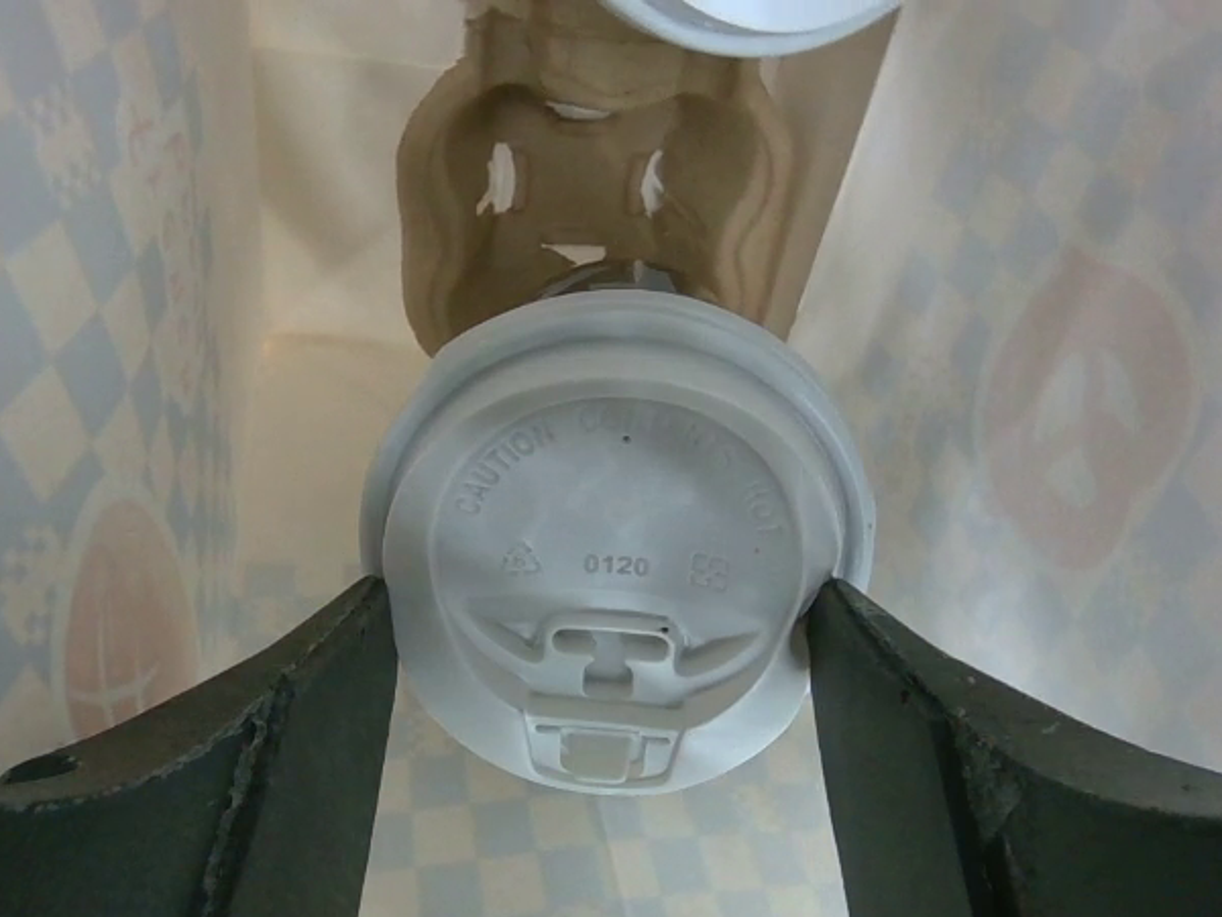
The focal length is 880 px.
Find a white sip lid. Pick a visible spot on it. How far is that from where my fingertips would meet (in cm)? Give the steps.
Where the fingertips would meet: at (605, 604), depth ≈ 14.9 cm
White sip lid: at (618, 498), depth ≈ 13.5 cm
Ahead = object depth − fingertip depth = 13.5 − 14.9 = -1.4 cm
Right of the fingertips ≈ 0.2 cm
Down from the fingertips ≈ -1.8 cm
Distance = √(ahead² + right² + down²) = √((-1.4)² + 0.2² + (-1.8)²) = 2.3 cm
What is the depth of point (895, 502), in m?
0.315
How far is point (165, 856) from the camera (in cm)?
6.8
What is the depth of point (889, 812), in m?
0.106
